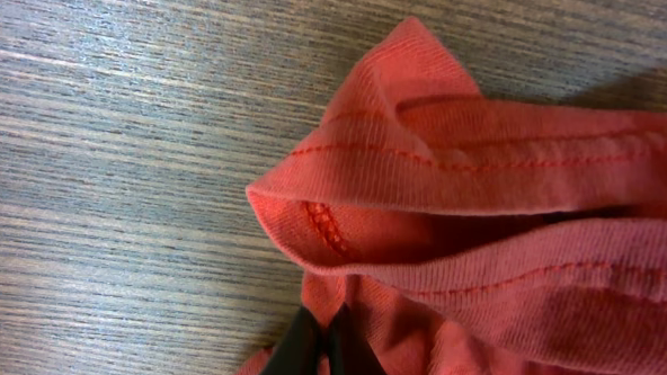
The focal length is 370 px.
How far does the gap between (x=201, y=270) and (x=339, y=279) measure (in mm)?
36

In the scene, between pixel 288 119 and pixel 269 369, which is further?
pixel 288 119

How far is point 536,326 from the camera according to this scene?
83 mm

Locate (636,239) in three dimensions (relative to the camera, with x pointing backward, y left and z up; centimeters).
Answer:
(-7.8, -6.4, -1.1)

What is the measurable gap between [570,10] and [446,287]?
0.069m

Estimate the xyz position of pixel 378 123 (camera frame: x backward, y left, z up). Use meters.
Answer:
(-0.075, -0.009, 0.013)

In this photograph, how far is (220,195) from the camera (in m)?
0.089

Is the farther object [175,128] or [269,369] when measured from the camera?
[175,128]

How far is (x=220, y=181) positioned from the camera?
89 mm

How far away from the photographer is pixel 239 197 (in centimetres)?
9.0

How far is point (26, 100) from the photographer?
8.0cm

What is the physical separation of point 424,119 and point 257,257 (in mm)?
53

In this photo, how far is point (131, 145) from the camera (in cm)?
8.5

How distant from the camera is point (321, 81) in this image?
8.4cm

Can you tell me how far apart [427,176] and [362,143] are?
0.015 meters

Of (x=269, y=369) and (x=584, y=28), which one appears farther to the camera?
(x=584, y=28)

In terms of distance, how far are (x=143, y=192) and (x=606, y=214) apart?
4.22 inches

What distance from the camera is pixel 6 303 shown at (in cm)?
9.2

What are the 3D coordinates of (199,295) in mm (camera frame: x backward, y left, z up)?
(-96, 36, -29)

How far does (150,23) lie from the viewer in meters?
0.078

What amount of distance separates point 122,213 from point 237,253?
3.0 centimetres
